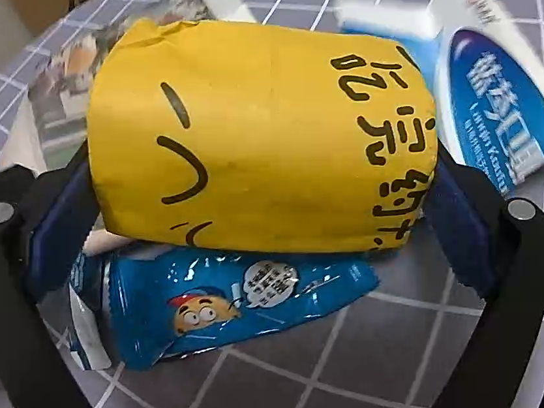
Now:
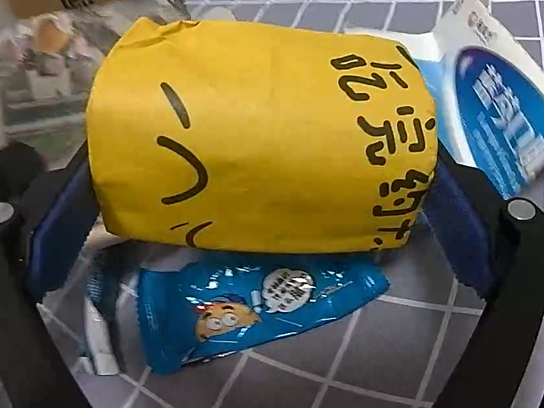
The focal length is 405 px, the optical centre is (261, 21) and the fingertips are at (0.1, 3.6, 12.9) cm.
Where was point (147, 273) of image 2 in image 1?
[120, 261]
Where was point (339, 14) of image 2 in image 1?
out of view
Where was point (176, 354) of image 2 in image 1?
[152, 349]
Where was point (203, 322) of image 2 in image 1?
[180, 316]
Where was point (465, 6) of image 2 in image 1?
out of view
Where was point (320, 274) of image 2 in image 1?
[308, 268]
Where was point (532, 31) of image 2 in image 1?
[532, 13]
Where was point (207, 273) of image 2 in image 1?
[185, 263]
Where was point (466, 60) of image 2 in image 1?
[461, 43]
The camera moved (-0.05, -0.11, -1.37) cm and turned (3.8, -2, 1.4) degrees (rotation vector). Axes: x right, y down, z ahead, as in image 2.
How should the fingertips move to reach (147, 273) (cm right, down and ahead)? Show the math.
Match in image 1: (120, 261)
Lens distortion: too large to triangulate
Estimated depth ~ 14.2 cm
Right of the camera ~ -4.8 cm
Down from the camera ~ 10.7 cm
Offset = (right, down, depth) - fingertips = (-4.8, 10.7, 14.2) - (0.1, 3.6, 12.9) = (-4.9, 7.1, 1.3) cm
Between the fingers? no
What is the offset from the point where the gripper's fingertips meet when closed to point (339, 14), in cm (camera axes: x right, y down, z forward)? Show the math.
Match in image 1: out of view, so can't triangulate
Estimated depth ~ 28.1 cm
Right of the camera = (x - centre x) * depth / focal length = (339 - 261) * 28.1 / 405 = 5.4 cm
Down from the camera = (y - centre y) * depth / focal length = (14 - 21) * 28.1 / 405 = -0.5 cm
Offset = (right, down, depth) - fingertips = (5.4, -0.5, 28.1) - (0.1, 3.6, 12.9) = (5.3, -4.1, 15.2) cm
Between the fingers? no
